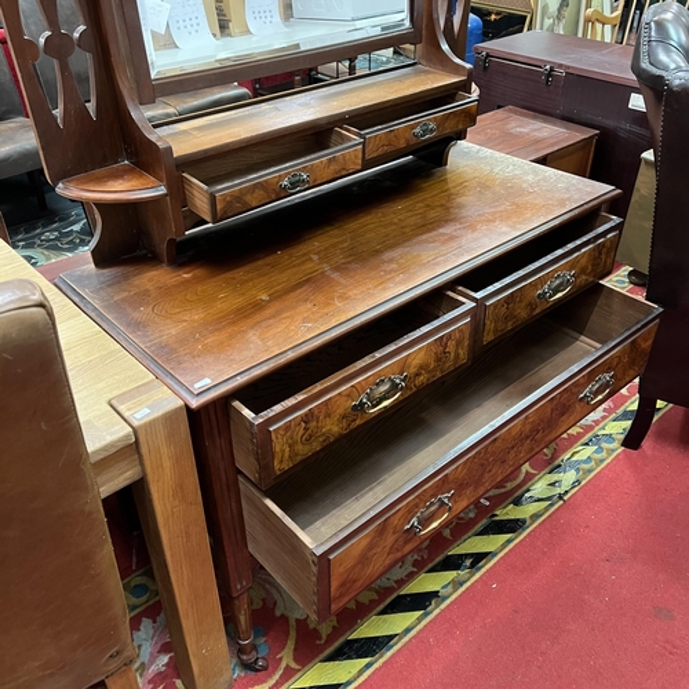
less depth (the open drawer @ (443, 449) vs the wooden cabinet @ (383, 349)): the wooden cabinet
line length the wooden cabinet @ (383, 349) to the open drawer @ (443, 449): 39.0 centimeters
